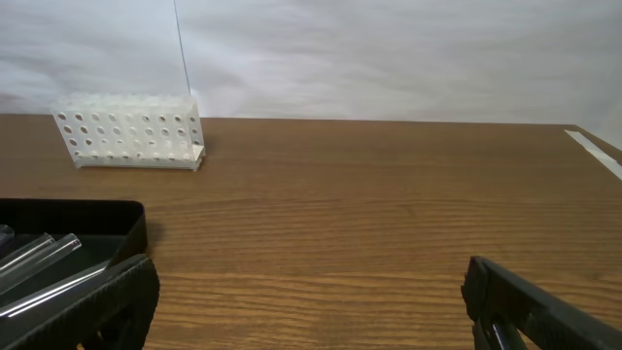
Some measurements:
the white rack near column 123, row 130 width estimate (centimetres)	10.2
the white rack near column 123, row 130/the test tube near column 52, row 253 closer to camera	test tube
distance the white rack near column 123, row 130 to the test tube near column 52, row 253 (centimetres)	18.3
